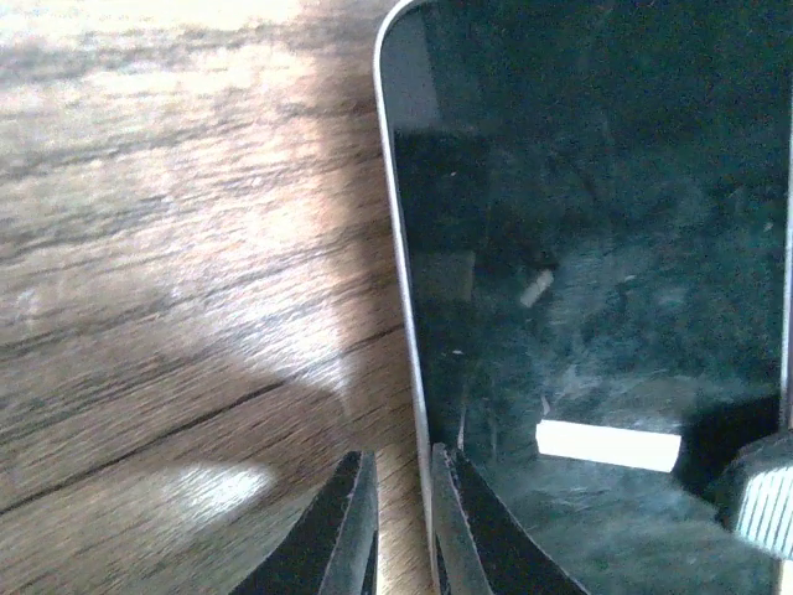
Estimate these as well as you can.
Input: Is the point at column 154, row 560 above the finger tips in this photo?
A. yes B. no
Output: B
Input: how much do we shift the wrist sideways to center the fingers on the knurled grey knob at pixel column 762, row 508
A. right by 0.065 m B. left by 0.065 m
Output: A
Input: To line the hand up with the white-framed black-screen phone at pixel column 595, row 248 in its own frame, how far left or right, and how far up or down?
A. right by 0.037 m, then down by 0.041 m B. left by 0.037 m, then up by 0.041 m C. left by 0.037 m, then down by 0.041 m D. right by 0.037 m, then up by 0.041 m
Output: D
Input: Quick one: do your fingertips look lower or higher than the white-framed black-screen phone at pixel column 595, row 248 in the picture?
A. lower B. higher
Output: A
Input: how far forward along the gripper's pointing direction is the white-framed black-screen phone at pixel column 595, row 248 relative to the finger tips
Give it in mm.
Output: 18 mm
